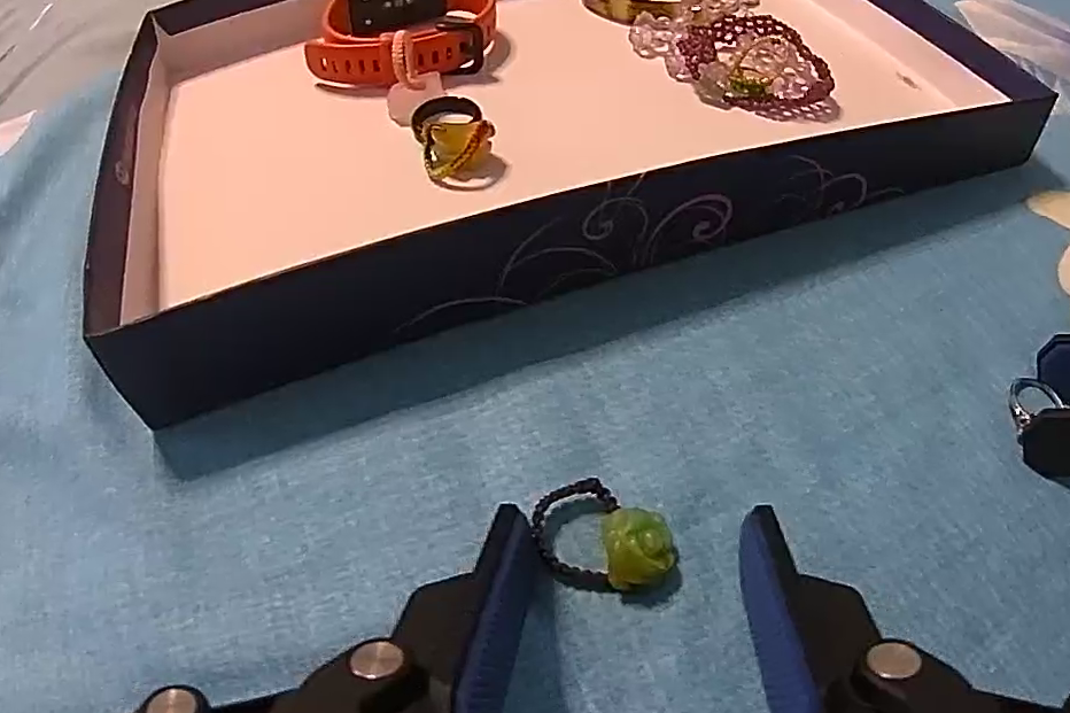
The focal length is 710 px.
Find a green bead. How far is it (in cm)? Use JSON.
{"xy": [637, 540], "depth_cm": 12.2}
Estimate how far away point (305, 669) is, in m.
0.106
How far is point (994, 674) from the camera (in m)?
0.116
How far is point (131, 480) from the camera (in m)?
0.123
